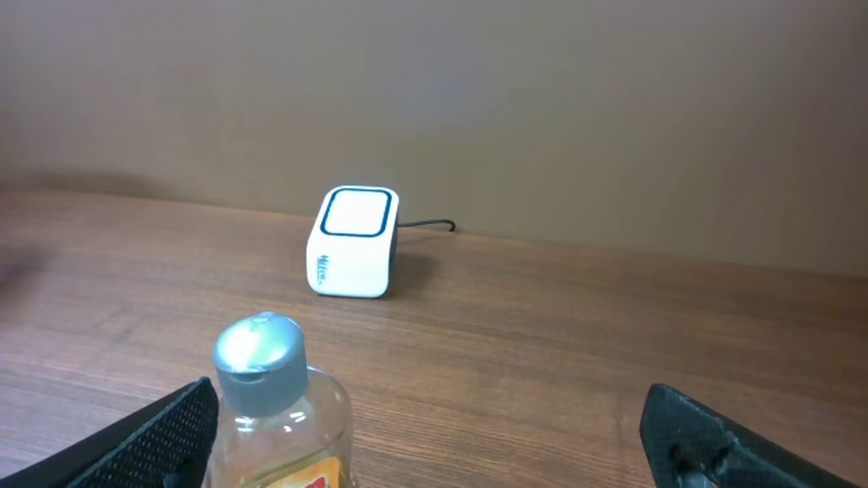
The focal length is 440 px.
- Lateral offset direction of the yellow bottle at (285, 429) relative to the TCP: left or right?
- Left.
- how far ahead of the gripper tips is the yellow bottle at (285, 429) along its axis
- 47 mm.
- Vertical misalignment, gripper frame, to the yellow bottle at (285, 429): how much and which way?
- Down by 60 mm.
